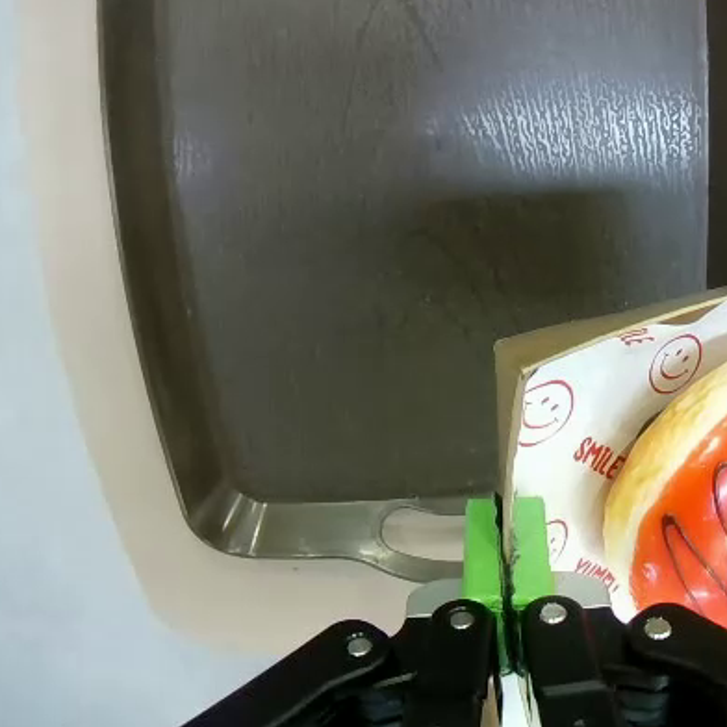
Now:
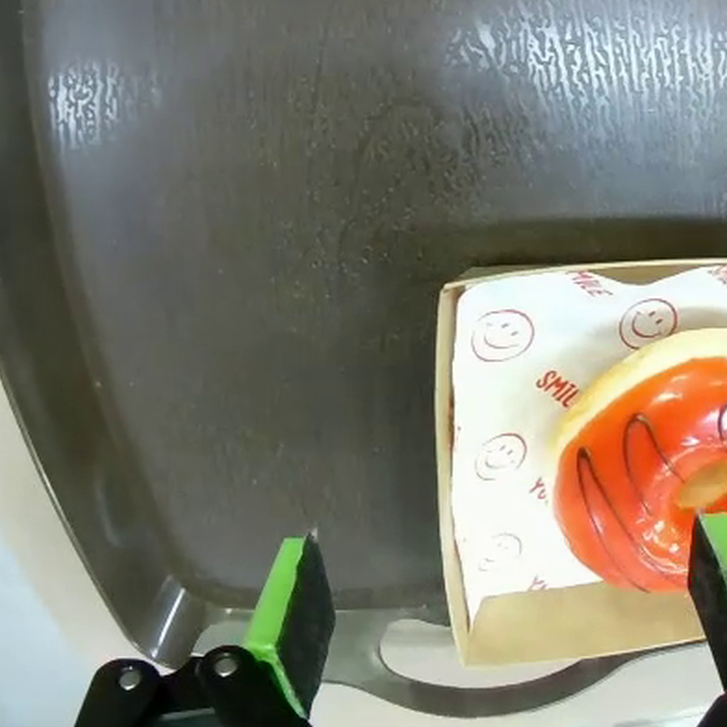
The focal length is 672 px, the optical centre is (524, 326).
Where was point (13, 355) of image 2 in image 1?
[138, 281]
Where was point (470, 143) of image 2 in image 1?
[440, 147]
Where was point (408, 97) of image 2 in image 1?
[403, 119]
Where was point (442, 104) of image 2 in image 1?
[423, 124]
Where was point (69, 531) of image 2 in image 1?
[158, 416]
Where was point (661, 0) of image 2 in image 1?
[554, 54]
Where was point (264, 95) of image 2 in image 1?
[316, 119]
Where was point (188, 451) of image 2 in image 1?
[251, 363]
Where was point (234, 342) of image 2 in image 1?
[290, 279]
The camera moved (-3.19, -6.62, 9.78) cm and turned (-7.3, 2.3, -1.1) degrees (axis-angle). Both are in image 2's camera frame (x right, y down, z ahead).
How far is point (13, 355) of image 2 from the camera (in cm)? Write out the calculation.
Same point in image 1: (138, 281)
Lens distortion: too large to triangulate
Depth ≈ 16.2 cm
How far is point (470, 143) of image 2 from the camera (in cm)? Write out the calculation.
Same point in image 1: (440, 147)
Lens distortion: small
Without the rotation = (440, 147) rotated by (7.3, -2.3, 1.1) degrees = (413, 48)
Disparity in y = 48 - 143 = -95 px
Pixels from centre = 48 - 326 = -278 px
Depth = (focal length * move down - pixels from centre * move ahead) / disparity = (672 * (-6.62) - (-278) * 9.78) / (-95) = (-4448.64 - (-2718.84)) / (-95) = -1729.8 / (-95) = 18.2 cm
